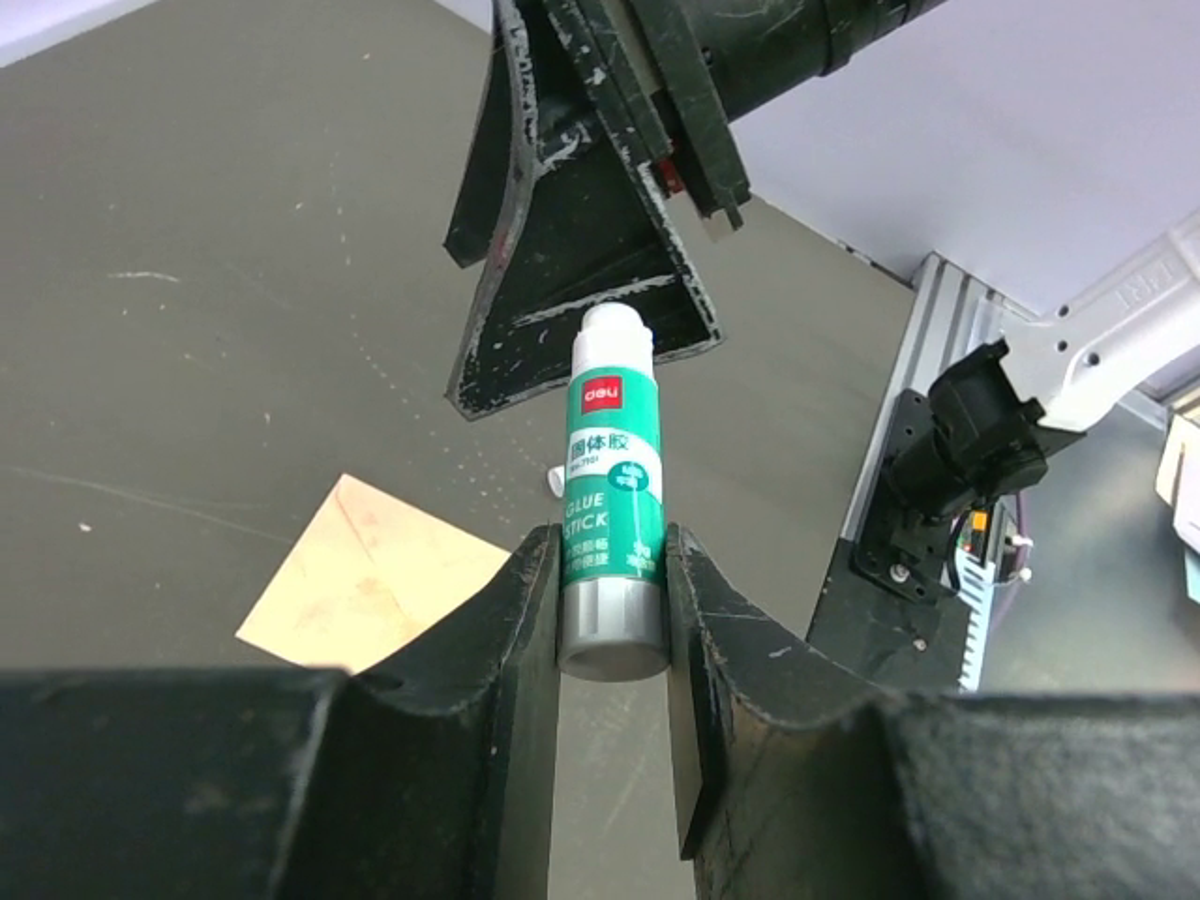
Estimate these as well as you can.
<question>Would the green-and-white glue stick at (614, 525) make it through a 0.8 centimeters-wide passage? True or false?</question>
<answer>false</answer>
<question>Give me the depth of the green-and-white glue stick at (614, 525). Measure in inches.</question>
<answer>5.4 inches</answer>
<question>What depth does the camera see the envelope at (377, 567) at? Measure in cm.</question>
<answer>43.1 centimeters</answer>
